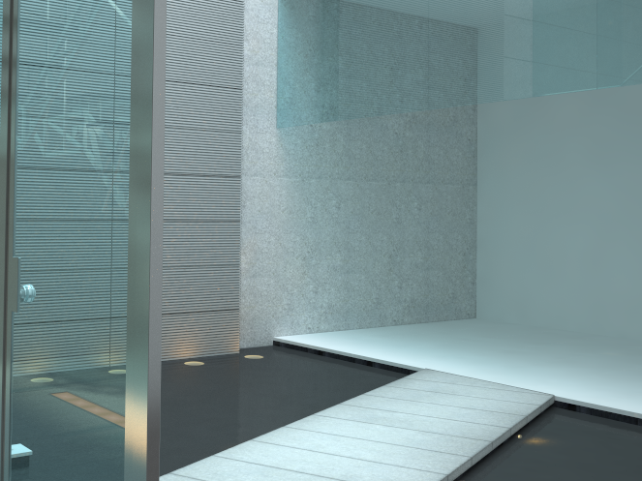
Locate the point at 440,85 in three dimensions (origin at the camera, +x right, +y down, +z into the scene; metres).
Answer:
(0.71, -0.93, 5.18)

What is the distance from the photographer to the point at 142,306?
5.45 ft

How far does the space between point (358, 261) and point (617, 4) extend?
128 inches

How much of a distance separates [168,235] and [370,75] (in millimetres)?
1707

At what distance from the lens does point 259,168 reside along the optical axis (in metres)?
6.34

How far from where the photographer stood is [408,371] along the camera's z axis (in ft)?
17.8

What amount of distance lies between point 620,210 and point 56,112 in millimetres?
5672

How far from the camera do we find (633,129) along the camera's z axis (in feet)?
22.1

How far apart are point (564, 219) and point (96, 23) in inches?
234

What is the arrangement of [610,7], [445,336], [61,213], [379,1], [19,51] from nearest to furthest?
[61,213]
[19,51]
[610,7]
[379,1]
[445,336]

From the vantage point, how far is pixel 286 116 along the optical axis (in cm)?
635

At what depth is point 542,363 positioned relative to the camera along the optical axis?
5601 millimetres

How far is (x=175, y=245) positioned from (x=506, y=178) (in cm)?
332

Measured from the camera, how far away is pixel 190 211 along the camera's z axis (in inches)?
227

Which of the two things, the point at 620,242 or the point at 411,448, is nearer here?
the point at 411,448

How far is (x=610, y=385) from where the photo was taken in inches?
194

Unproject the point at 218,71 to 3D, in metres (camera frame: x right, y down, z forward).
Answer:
(-0.71, -1.18, 5.87)

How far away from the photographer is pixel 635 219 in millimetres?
6753

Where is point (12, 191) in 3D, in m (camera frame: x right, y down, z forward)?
(-0.82, -0.13, 2.23)

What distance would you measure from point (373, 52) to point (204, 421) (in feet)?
9.00

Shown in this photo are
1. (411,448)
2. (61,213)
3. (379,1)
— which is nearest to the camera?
(61,213)

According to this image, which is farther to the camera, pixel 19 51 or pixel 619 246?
pixel 619 246

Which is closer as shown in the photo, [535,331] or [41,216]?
[41,216]
